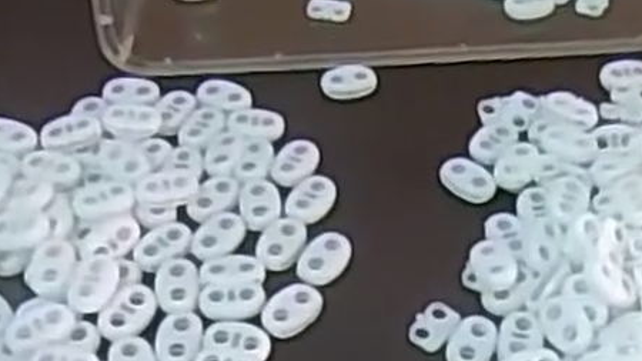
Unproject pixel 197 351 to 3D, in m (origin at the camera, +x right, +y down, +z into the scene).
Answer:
(-0.040, 0.056, 0.368)

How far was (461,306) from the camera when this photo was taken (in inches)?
15.09

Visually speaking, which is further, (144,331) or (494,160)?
(494,160)

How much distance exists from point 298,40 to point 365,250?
0.117 m

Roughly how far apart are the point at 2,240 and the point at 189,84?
0.104 metres

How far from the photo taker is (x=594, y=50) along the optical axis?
0.472 metres

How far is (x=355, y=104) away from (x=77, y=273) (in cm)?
13.4

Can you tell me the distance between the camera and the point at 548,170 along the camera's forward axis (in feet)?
1.374

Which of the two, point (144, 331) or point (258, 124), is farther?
point (258, 124)

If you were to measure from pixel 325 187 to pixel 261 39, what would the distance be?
3.53 inches

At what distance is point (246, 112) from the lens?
0.446 meters

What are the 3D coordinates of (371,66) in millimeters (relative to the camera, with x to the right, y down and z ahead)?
(21, -48, 464)

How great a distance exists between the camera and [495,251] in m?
0.389

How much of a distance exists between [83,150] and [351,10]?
0.137 metres

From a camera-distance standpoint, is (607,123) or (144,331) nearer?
(144,331)

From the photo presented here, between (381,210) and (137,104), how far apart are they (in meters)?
0.108

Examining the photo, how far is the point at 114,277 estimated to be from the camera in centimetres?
38.5

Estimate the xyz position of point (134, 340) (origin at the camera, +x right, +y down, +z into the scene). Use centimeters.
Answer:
(-6.1, 5.3, 37.2)

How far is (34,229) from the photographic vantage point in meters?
0.392

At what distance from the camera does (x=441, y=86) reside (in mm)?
457

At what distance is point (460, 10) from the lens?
0.488m
